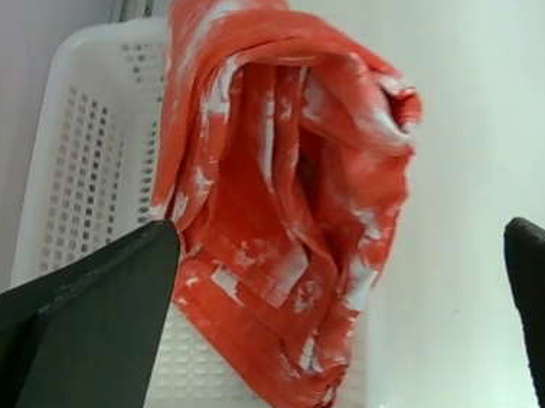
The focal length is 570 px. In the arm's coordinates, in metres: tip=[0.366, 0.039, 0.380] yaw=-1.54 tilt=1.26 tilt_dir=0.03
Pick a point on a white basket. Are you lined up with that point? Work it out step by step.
White basket: at (80, 189)
Going straight down, the gripper lands at: (336, 331)
Offset right in the image ≈ -0.215 m
Offset up in the image ≈ 0.116 m
Image right, in the arm's axes = (cos(yaw), sin(yaw)) = (cos(-1.54), sin(-1.54)) = (0.031, -1.000)
Image up, in the arm's axes = (-sin(yaw), cos(yaw)) = (1.000, 0.031)
Move = offset right × image right + offset up × image up = -0.215 × (0.031, -1.000) + 0.116 × (1.000, 0.031) = (0.109, 0.219) m
Target = tip + move = (0.366, 0.039) + (0.109, 0.219) = (0.475, 0.258) m
Length of the move = √(0.109² + 0.219²) = 0.245 m
Lined up (within 0.02 m)? 0.245 ≥ 0.02, so no
